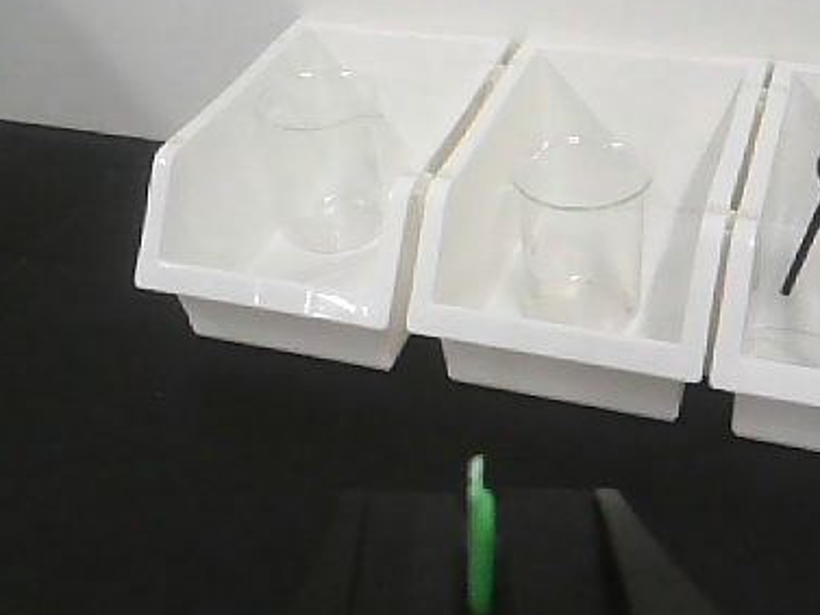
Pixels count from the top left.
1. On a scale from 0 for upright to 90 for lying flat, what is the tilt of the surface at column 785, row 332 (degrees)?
83
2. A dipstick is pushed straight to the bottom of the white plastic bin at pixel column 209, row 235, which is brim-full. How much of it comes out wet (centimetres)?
10.4
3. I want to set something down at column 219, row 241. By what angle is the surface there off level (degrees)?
87
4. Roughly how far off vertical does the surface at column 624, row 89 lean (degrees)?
13
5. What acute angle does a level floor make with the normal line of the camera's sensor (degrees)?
39
